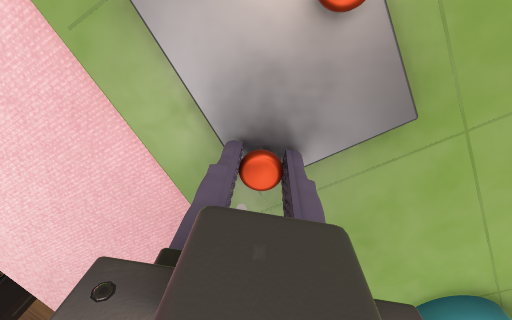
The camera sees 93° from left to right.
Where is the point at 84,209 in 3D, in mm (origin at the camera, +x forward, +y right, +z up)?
(229, -161, -46)

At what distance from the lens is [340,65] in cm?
14.0

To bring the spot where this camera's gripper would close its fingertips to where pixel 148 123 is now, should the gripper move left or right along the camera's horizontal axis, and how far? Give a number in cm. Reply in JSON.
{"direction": "left", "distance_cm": 8.3}

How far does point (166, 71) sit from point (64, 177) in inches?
5.57

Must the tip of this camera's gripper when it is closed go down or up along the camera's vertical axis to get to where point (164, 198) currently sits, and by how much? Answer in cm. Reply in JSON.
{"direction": "down", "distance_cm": 3.7}

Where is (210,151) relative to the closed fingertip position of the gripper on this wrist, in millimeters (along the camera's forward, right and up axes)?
(17, -39, 4)

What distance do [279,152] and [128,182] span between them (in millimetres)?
137

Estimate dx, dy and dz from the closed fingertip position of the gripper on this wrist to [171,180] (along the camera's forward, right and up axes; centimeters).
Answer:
(3.9, -7.6, -2.0)

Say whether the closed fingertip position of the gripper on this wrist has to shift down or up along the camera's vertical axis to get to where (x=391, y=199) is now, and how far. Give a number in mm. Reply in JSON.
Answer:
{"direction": "down", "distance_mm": 34}

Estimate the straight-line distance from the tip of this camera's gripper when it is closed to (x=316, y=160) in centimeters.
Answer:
3.7

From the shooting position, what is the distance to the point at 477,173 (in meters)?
0.179

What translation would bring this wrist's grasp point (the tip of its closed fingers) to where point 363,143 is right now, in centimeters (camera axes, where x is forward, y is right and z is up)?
(0.6, 7.2, 0.9)

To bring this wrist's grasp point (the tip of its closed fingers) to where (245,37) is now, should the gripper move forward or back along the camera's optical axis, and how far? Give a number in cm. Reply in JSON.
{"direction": "back", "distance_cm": 3.2}

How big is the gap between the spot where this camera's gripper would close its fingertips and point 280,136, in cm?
1.9

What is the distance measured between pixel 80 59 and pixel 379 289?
31.6 centimetres

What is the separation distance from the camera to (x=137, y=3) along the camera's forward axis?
133 mm

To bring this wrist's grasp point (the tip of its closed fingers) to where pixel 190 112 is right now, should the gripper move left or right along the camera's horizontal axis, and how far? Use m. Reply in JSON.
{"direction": "left", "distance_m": 0.051}

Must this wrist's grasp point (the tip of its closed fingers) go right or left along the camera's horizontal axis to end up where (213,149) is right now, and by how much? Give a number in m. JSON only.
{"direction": "left", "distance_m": 0.037}

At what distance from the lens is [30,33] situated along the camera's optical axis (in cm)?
16.3

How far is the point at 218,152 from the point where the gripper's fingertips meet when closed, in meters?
0.037
